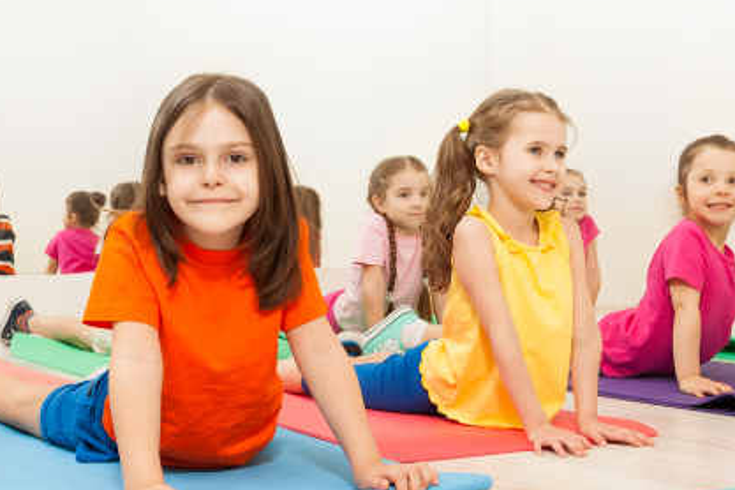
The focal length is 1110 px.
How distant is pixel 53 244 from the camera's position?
211 inches

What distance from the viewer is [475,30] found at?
6.89 metres

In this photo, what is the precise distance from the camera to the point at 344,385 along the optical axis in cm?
188

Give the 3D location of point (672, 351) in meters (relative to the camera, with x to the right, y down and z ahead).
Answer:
(0.91, 0.32, 3.30)

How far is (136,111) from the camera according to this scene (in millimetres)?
5621

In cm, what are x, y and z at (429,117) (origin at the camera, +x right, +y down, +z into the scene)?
(37, -76, 663)

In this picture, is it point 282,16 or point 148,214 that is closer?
point 148,214

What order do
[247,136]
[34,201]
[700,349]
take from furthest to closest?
[34,201]
[700,349]
[247,136]

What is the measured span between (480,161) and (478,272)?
0.98 feet

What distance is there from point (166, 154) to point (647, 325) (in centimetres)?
192

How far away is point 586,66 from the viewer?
261 inches

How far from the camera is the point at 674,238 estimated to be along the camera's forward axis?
3088 mm

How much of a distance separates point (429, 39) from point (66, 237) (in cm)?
254

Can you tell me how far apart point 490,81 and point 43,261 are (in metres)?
3.04

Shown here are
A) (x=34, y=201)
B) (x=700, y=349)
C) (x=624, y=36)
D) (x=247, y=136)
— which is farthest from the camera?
(x=624, y=36)

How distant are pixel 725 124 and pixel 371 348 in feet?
11.3

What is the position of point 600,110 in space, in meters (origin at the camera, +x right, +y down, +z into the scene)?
(1.39, -0.80, 6.64)

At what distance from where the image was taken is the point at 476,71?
22.6 feet

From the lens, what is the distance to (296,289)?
1880mm

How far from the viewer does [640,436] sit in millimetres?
2328

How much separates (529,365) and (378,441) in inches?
17.0

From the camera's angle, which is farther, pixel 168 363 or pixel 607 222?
pixel 607 222

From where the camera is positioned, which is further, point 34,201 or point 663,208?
point 663,208
